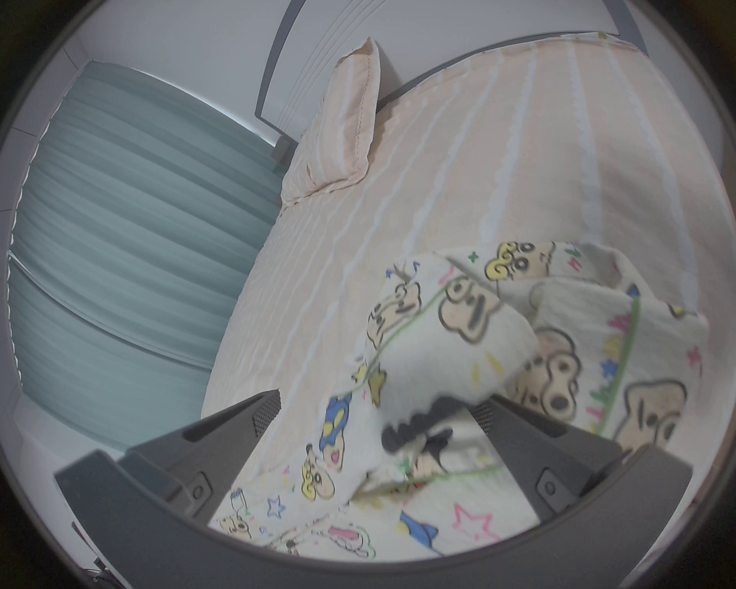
<question>Pixel x=463, y=210 or pixel x=332, y=174, farther from camera?</question>
<answer>pixel x=332, y=174</answer>
<question>Depth reading at pixel x=330, y=251? Give it in cm.</question>
<answer>33.0</answer>
<question>depth check: pixel x=345, y=160 beyond pixel x=426, y=238? Reply YES or NO.</question>
<answer>YES.</answer>
<question>is the camera less than 38 cm away from pixel x=314, y=114
Reply YES or NO.</question>
<answer>NO.</answer>
<question>Depth reading at pixel x=403, y=156? Give it in cm.</question>
<answer>28.5</answer>
